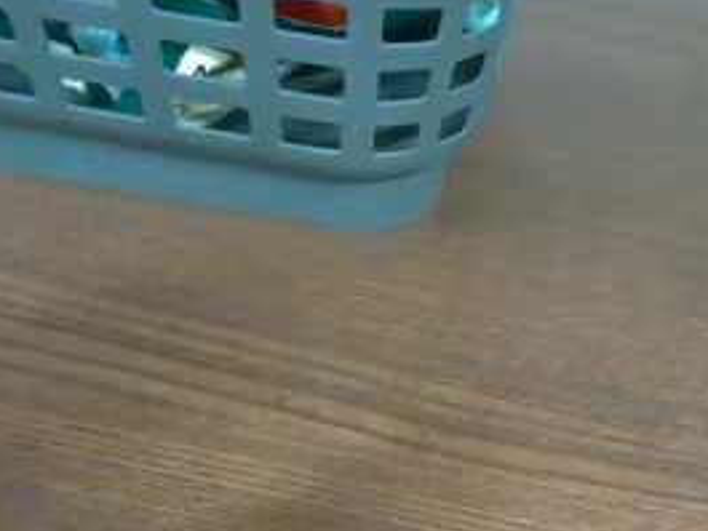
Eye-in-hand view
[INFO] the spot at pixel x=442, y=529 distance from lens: 25.6cm
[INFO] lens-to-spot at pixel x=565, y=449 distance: 27.6cm
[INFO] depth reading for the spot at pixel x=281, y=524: 25.7cm
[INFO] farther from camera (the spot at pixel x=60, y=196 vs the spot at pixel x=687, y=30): The spot at pixel x=687, y=30
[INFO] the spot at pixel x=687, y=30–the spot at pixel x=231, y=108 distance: 31.7cm
